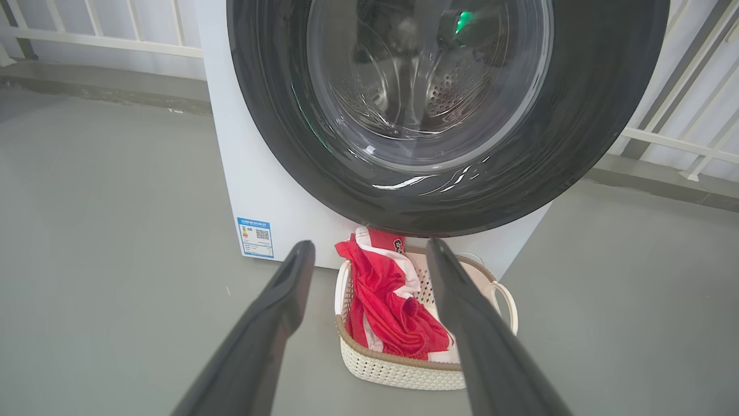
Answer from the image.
Find the distance between pixel [441, 387] and the camera. [cm]
Answer: ~49 cm
How far do you reckon pixel [576, 294] is from pixel [249, 280]? [cm]
Answer: ~88 cm
What's the z-distance of pixel [332, 378] from the camera? [cm]
Answer: ~52 cm
Depth of pixel [530, 319] from the viewer? [cm]
Answer: ~69 cm
Guess how far pixel [134, 271] is from the lens. [cm]
Answer: ~63 cm
Judging from the image, how far is pixel [530, 319] from pixel [332, 378]? [cm]
Answer: ~50 cm
